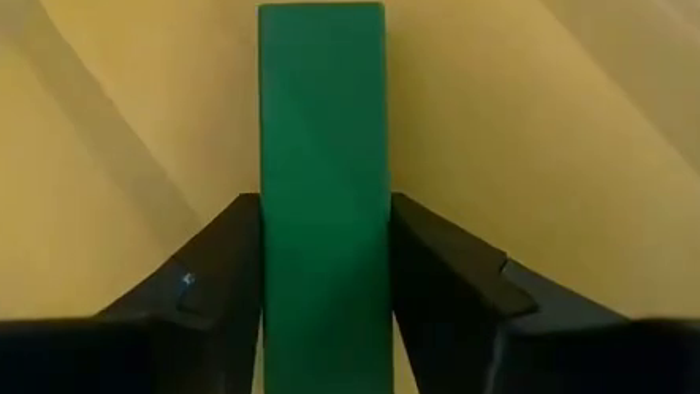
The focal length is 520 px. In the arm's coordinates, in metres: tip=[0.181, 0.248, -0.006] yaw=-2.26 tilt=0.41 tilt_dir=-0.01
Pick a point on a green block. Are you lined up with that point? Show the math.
Green block: at (322, 198)
Spot straight below the gripper: (339, 214)
Gap right in the picture ≈ -0.001 m
Gap up in the picture ≈ 0.006 m
Picture right, in the arm's axes = (cos(yaw), sin(yaw)) = (cos(-2.26), sin(-2.26)) = (-0.636, -0.772)
Picture up, in the arm's axes = (-sin(yaw), cos(yaw)) = (0.772, -0.636)
Move = gap right × picture right + gap up × picture up = -0.001 × (-0.636, -0.772) + 0.006 × (0.772, -0.636) = (0.005, -0.003) m
Target = tip + move = (0.181, 0.248) + (0.005, -0.003) = (0.186, 0.245) m
Length of the move = √(0.005² + (-0.003)²) = 0.006 m
Lined up (within 0.02 m)? 0.006 < 0.02, so yes
